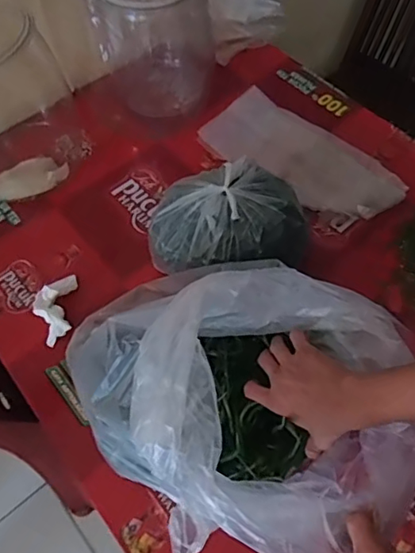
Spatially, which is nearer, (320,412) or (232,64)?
(320,412)

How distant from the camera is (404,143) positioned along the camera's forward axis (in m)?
0.97

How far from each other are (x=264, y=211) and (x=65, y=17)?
0.48 m

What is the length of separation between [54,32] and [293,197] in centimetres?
49.4

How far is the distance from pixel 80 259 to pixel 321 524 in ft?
2.00

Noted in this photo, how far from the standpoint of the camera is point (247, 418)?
654 millimetres

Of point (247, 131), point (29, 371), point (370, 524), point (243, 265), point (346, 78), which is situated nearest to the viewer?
point (370, 524)

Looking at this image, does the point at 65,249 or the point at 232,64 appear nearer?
the point at 65,249

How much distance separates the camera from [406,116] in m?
1.88

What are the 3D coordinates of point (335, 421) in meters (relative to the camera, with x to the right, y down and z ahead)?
(0.136, 0.155, 0.569)

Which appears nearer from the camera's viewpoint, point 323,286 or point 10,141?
point 323,286

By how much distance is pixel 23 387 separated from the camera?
0.84 metres

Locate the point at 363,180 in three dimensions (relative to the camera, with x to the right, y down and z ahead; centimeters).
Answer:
(27.9, -17.2, 93.2)

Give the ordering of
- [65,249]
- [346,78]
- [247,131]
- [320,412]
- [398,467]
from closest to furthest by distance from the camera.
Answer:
[398,467] < [320,412] < [65,249] < [247,131] < [346,78]

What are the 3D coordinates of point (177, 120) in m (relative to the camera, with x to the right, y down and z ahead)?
(-0.060, -0.316, 1.075)

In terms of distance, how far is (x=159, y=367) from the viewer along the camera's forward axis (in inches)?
19.10

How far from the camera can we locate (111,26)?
0.95 meters

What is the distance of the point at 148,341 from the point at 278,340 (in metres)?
0.23

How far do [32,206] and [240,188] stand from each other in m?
0.42

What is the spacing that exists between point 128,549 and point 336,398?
34.3 centimetres

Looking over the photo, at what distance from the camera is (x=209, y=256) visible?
761mm

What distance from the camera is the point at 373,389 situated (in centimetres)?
52.0

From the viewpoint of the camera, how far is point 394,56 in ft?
5.30
